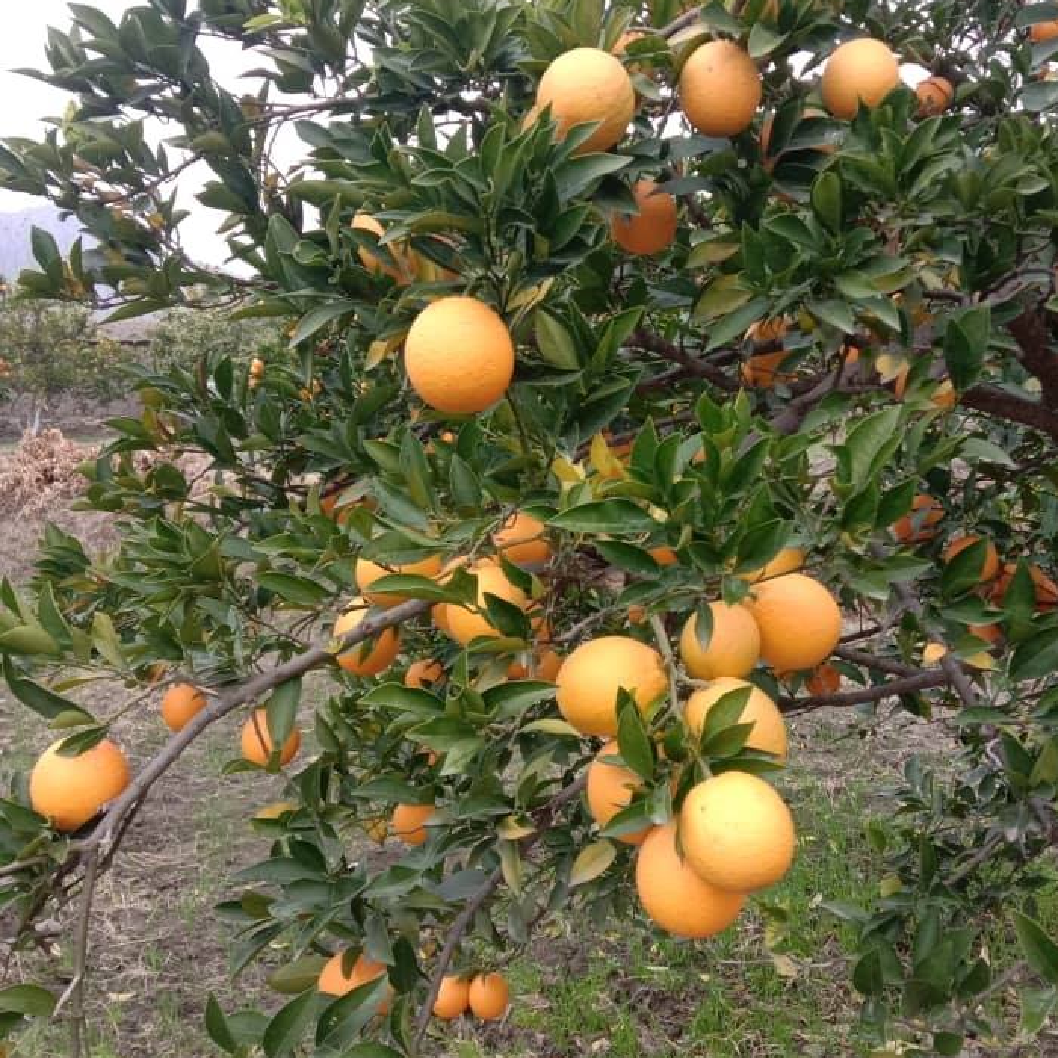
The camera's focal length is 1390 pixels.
The straight-line distance between the ripe orange at (679, 890) and the yellow-orange fruit at (738, 832) is 3 in.
The depth of the spot at pixel (2, 629) minus the depth of the ripe orange at (679, 890) comes out to 8 in.
The yellow-orange fruit at (738, 832) appears at a camera distance of 33 in.
The range from the camera to the spot at pixel (975, 230) is 45 in.
